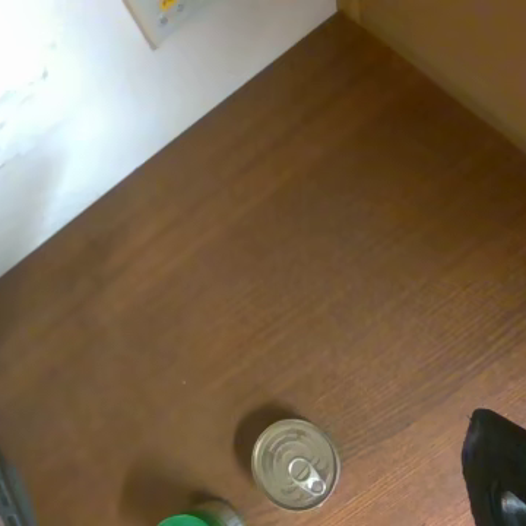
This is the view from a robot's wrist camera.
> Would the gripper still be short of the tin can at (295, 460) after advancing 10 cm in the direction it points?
yes
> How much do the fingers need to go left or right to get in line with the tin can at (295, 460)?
0.063 m to the right, more or less.
